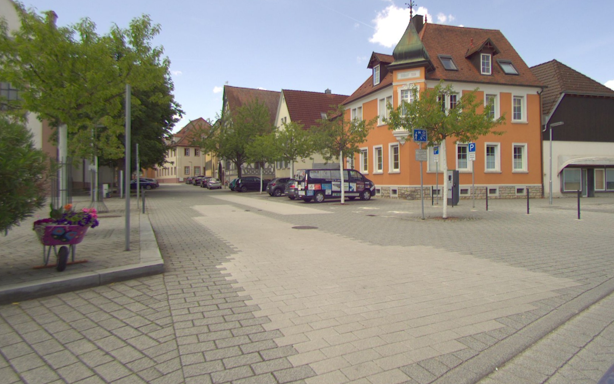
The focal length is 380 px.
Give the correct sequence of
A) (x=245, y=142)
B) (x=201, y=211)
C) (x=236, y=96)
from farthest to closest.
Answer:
(x=236, y=96) → (x=245, y=142) → (x=201, y=211)

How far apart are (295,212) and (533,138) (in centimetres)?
1918

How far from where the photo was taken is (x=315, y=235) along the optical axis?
30.7 ft

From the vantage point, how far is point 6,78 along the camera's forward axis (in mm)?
7635

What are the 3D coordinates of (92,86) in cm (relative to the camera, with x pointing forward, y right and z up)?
(835, -464, 222)

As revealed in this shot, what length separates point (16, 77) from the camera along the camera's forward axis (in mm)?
7941

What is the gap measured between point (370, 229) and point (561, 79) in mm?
24945

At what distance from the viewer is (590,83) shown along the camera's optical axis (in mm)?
26545

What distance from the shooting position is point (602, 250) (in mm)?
7267

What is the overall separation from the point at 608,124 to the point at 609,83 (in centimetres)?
308

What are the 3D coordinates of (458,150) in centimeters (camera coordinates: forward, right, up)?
(2427, 995, 261)

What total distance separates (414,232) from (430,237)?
0.94 m

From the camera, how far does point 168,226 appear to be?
1129 centimetres

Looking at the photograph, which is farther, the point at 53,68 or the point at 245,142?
the point at 245,142

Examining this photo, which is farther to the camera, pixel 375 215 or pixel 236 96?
pixel 236 96

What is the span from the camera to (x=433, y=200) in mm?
22476

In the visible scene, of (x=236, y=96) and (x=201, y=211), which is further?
(x=236, y=96)

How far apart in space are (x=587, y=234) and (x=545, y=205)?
30.0ft

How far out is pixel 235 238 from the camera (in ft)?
29.2

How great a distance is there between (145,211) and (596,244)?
15745mm

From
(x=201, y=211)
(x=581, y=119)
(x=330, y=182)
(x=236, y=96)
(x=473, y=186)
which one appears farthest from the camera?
(x=236, y=96)

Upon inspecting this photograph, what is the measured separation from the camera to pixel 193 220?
1301 centimetres

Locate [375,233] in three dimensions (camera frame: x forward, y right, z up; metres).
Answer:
(9.77, 1.77, -1.03)
